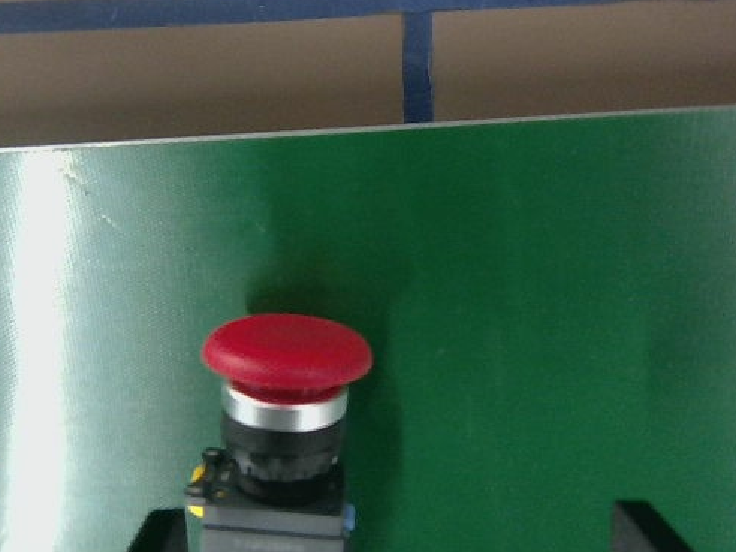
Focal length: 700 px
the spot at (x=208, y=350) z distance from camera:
0.160 m
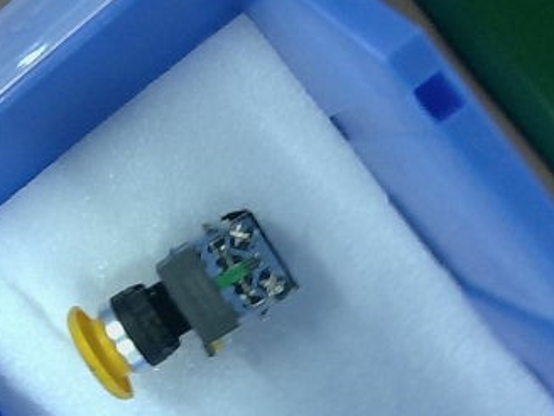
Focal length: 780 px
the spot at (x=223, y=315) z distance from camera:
0.268 m
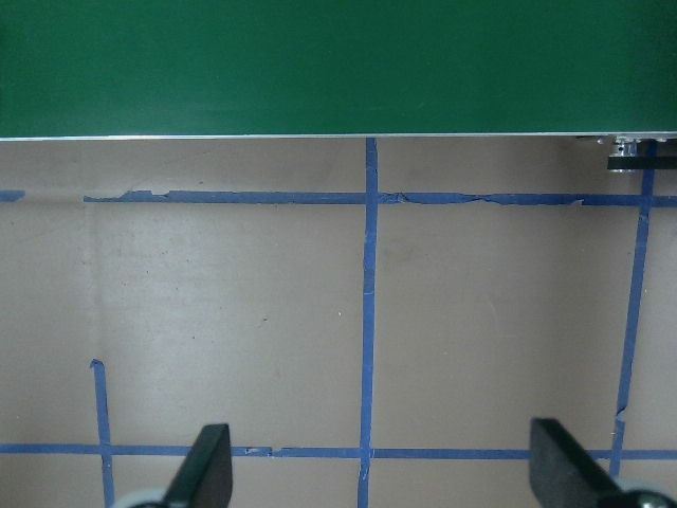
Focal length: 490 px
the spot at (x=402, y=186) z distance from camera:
0.423 m
